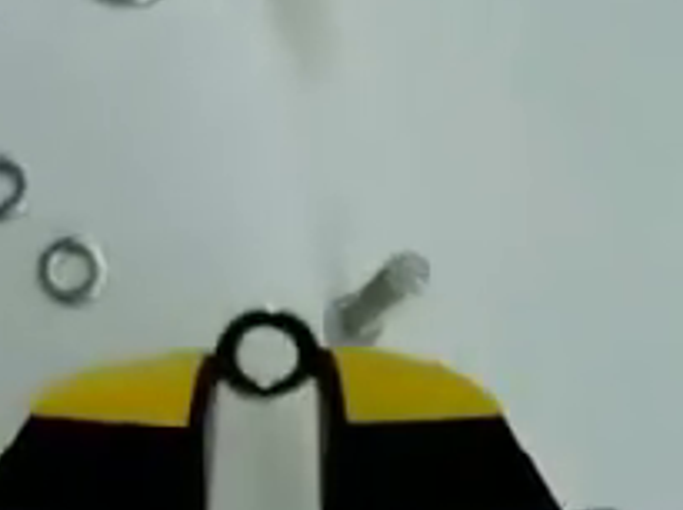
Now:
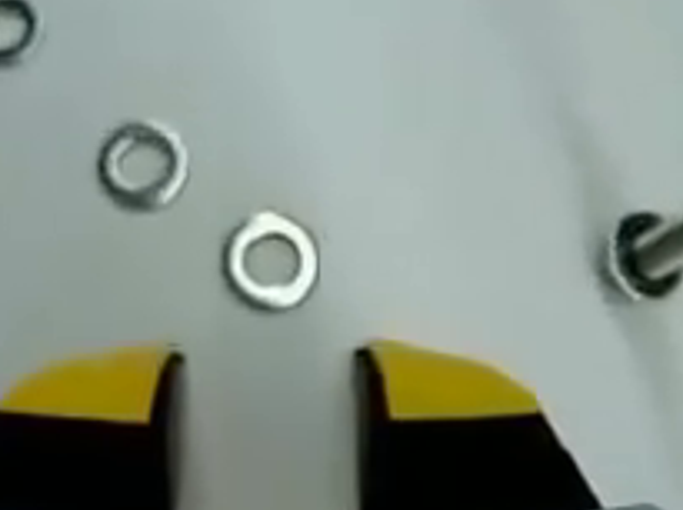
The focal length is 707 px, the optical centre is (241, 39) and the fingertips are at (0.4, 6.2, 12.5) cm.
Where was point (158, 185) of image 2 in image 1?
[8, 203]
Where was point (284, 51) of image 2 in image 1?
[118, 120]
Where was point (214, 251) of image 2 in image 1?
[38, 258]
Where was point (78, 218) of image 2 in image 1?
out of view
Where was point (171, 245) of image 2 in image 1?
[10, 249]
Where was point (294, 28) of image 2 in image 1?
[129, 103]
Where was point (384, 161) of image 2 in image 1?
[171, 215]
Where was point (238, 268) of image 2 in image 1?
[51, 273]
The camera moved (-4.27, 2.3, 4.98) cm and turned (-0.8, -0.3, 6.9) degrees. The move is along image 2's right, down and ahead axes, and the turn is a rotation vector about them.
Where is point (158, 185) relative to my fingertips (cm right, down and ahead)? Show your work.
Same point in image 1: (8, 203)
Lens distortion: too large to triangulate
Estimated depth ≈ 14.5 cm
Right of the camera = (x - centre x) * depth / focal length = (158 - 241) * 14.5 / 707 = -1.7 cm
Down from the camera = (y - centre y) * depth / focal length = (185 - 39) * 14.5 / 707 = 3.0 cm
From the fingertips = (right, down, depth) - fingertips = (-1.7, 3.0, 14.5) - (0.4, 6.2, 12.5) = (-2.1, -3.2, 2.0) cm
Is that point where the fingertips would close? no
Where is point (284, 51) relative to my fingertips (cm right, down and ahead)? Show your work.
Same point in image 1: (118, 120)
Lens distortion: small
Without the rotation = (118, 120) rotated by (0.8, 0.3, -6.9) degrees = (132, 124)
Parallax in x = 132 - 284 = -152 px
Pixels from centre = 132 - 241 = -109 px
Depth = (focal length * move right - pixels from centre * move ahead) / parallax = (707 * (-4.27) - (-109) * 4.98) / (-152) = (-3018.89 - (-542.82)) / (-152) = -2476.07 / (-152) = 16.3 cm
Right of the camera = (x - centre x) * depth / focal length = (284 - 241) * 16.3 / 707 = 1.0 cm
Down from the camera = (y - centre y) * depth / focal length = (51 - 39) * 16.3 / 707 = 0.3 cm
From the fingertips = (right, down, depth) - fingertips = (1.0, 0.3, 16.3) - (0.4, 6.2, 12.5) = (0.6, -5.9, 3.8) cm
Is that point where the fingertips would close? no
